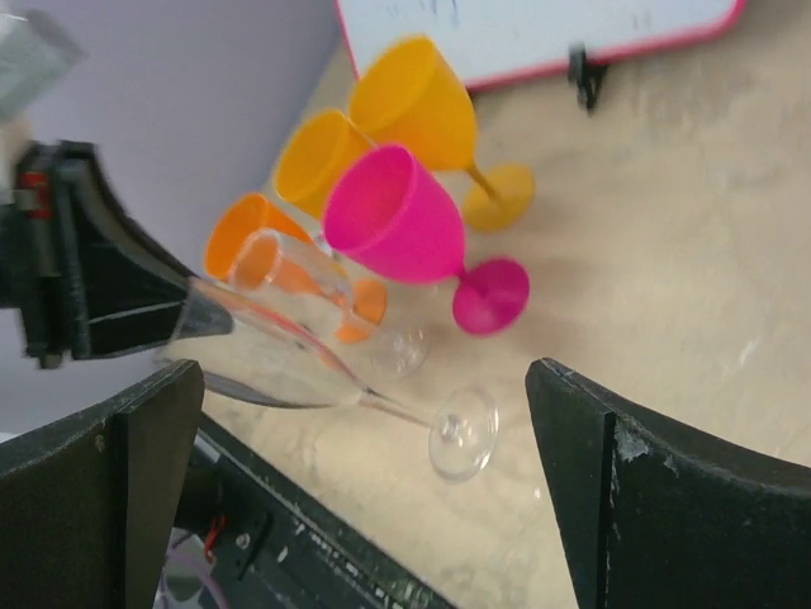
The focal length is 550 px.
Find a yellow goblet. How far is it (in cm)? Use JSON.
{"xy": [409, 104], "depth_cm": 38.5}
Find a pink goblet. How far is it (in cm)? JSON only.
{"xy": [384, 237], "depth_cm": 34.4}
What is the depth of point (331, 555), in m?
0.476
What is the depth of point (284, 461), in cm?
56.7
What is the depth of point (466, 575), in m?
0.394
